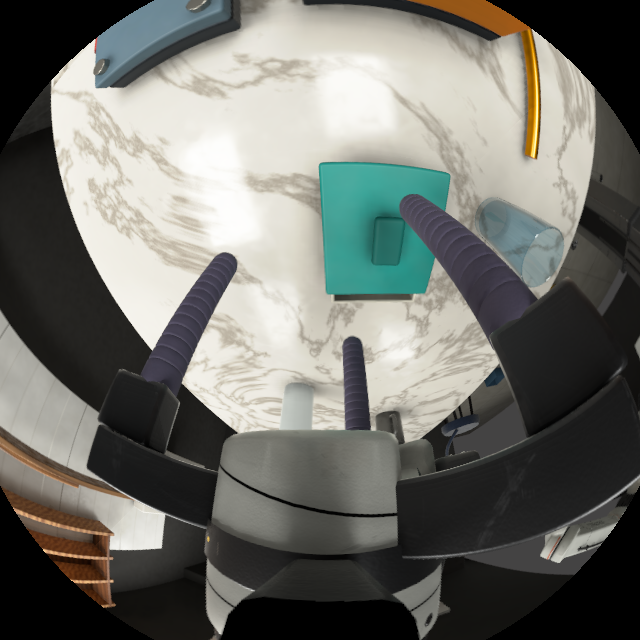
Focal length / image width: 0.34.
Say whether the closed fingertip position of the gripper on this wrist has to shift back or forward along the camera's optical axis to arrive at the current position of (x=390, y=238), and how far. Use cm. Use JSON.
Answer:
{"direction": "forward", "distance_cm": 2.4}

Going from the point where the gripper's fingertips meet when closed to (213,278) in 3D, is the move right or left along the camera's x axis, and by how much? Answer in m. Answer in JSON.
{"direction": "left", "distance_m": 0.061}

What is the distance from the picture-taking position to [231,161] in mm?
170

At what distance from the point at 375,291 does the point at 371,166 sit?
0.403ft

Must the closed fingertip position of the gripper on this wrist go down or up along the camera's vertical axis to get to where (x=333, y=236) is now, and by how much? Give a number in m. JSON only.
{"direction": "up", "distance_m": 0.042}

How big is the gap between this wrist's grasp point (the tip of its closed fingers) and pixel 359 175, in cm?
8.4

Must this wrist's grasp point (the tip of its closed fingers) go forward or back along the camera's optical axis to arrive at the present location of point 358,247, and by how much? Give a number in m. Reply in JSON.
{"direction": "forward", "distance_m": 0.046}

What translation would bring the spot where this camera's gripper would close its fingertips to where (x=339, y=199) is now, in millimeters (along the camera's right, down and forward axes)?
(10, -66, 16)

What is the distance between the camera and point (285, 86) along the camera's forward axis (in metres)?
0.115

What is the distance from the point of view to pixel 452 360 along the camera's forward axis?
40.4 cm

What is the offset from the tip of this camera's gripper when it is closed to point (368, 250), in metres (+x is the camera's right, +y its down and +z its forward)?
(0.038, -0.033, 0.048)

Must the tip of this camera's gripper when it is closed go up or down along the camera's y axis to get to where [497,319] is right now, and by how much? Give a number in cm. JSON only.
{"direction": "down", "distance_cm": 2.9}

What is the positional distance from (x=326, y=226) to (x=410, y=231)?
0.243 feet

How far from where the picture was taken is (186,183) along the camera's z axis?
181mm

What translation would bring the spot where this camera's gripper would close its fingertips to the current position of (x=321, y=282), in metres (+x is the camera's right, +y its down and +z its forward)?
(-0.004, -0.020, 0.143)

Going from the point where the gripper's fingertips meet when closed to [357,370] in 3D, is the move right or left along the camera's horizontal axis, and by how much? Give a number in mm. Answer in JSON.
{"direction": "right", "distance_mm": 21}

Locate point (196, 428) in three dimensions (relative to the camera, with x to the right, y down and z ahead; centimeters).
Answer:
(-182.6, 160.4, 257.2)

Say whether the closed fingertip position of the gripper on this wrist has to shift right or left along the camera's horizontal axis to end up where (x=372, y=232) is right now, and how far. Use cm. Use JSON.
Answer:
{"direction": "right", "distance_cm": 3.9}

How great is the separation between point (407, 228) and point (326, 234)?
71 mm

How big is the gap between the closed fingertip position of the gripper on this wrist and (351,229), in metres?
0.062
